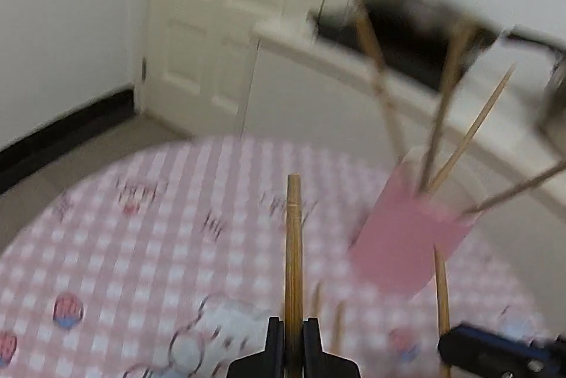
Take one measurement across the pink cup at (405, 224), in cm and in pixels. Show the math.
Real size ≈ 7.5 cm
Edge pixels: (373, 206), (454, 251)
Size in the image = sqrt((454 - 373)^2 + (251 - 206)^2) = 93 px
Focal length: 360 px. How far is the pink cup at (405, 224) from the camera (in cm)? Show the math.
Depth = focal length * real size / size in the image = 360 * 7.5 / 93 = 29.0 cm
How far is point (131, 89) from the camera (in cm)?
154.7
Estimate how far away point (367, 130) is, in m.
0.549
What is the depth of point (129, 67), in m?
1.469
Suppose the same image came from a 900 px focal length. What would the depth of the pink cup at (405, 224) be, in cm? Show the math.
Depth = focal length * real size / size in the image = 900 * 7.5 / 93 = 72.6 cm
